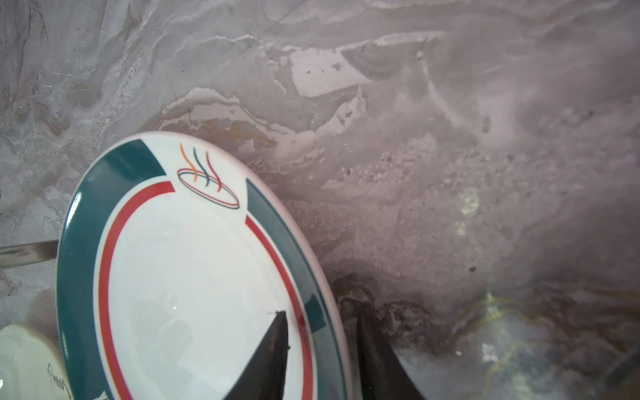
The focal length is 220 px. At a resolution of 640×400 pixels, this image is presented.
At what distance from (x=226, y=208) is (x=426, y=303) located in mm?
95

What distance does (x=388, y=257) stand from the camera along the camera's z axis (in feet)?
0.305

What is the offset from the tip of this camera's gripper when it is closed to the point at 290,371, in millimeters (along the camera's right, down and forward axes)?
(-14, 28, 13)

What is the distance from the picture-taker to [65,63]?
0.176 meters

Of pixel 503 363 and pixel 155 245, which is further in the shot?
pixel 155 245

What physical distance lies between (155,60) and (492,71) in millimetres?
176

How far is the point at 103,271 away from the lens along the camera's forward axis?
0.486ft

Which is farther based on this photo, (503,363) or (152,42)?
(152,42)

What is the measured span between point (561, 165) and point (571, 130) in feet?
0.034

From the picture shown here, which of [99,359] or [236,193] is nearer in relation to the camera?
[236,193]

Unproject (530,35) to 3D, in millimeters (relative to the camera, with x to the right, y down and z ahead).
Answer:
(68, -49, 73)

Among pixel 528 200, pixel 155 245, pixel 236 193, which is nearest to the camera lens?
pixel 528 200

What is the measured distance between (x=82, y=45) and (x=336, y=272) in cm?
23.8

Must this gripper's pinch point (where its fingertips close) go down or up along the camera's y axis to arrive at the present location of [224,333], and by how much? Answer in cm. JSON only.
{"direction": "down", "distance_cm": 2.0}

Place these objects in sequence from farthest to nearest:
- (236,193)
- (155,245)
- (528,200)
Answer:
1. (155,245)
2. (236,193)
3. (528,200)

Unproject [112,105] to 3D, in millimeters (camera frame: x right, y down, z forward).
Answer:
(-146, -59, 156)

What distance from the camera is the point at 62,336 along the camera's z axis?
0.480 feet

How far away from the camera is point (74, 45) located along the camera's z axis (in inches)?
6.68

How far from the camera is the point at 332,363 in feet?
0.281

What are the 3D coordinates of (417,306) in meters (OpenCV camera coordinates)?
(0.038, 0.042, 0.090)

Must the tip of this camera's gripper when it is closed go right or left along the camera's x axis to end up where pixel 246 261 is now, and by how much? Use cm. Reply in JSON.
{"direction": "left", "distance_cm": 3.6}

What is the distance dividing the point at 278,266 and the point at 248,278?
0.076ft

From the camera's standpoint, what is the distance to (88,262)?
145mm

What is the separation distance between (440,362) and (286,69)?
0.134 metres

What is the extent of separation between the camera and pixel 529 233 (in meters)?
0.076

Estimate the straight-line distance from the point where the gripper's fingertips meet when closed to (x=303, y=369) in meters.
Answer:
0.027

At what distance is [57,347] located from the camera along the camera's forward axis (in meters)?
0.170
